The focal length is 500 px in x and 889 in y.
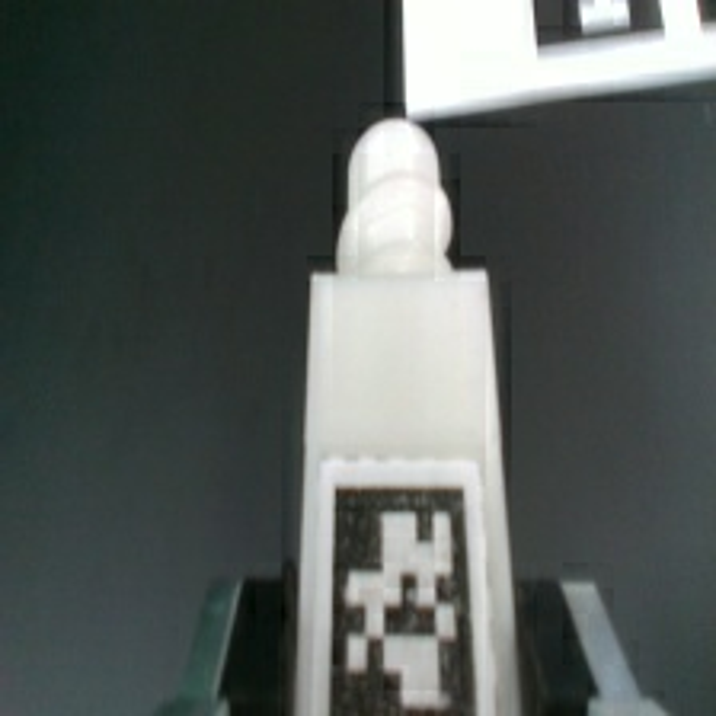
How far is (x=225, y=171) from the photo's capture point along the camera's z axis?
0.21 m

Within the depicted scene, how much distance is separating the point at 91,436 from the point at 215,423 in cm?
5.0

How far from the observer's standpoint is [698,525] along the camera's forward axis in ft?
0.54

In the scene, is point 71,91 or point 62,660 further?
point 71,91

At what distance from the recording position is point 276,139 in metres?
0.21

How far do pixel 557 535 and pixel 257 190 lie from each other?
0.14 meters

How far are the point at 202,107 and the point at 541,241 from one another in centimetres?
14.4

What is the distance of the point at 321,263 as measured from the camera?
19.8cm

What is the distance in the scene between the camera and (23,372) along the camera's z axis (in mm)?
206

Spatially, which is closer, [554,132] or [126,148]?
[554,132]

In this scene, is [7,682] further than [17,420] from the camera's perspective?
No

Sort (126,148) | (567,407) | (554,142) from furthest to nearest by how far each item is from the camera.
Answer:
1. (126,148)
2. (554,142)
3. (567,407)

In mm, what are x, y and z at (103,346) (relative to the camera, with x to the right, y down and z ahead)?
(-104, -1, 203)

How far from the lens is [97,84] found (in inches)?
9.07

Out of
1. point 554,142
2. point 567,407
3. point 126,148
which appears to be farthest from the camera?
point 126,148

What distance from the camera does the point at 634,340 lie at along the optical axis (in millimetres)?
177

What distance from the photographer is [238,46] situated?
22.4 centimetres

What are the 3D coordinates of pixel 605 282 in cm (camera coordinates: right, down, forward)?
(8.7, -1.4, 18.2)

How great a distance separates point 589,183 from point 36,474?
0.22m

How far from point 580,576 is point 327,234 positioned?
11.4cm

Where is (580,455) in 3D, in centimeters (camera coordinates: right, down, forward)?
(7.4, 2.0, 17.2)

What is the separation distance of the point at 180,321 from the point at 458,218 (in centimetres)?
11.2

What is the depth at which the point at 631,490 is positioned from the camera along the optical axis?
16.8cm
